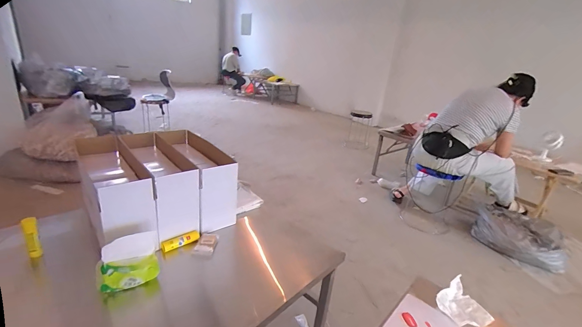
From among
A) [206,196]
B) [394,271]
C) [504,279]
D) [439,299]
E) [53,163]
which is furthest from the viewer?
[53,163]

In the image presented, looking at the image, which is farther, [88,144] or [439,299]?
[88,144]

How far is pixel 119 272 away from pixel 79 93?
7.165ft

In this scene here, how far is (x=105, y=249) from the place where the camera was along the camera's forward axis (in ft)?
2.215

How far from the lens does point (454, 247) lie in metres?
2.028

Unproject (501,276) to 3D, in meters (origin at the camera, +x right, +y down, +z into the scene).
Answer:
(1.425, 0.762, 1.884)

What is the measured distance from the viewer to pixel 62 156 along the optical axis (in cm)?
211.0

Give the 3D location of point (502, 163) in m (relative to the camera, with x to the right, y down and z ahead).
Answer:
(1.499, -0.002, 1.971)

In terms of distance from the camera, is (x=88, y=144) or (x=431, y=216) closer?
(x=88, y=144)

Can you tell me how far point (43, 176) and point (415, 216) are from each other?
9.567ft

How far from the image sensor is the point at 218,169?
34.75 inches

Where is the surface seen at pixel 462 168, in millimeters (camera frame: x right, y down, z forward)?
(1164, 37, 1895)

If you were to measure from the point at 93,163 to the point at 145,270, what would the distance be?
1.804 ft

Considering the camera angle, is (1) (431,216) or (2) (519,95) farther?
(1) (431,216)

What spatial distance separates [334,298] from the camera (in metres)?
1.381

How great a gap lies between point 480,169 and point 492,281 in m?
0.746

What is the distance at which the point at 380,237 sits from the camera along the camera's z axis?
2181 millimetres

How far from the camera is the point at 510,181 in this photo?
79.24 inches

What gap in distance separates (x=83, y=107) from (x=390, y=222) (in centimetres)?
272.1

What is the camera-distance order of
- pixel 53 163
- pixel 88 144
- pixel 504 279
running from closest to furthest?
1. pixel 88 144
2. pixel 504 279
3. pixel 53 163

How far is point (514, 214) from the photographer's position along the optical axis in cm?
226.5

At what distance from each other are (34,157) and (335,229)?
2384mm

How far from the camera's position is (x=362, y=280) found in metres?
1.555
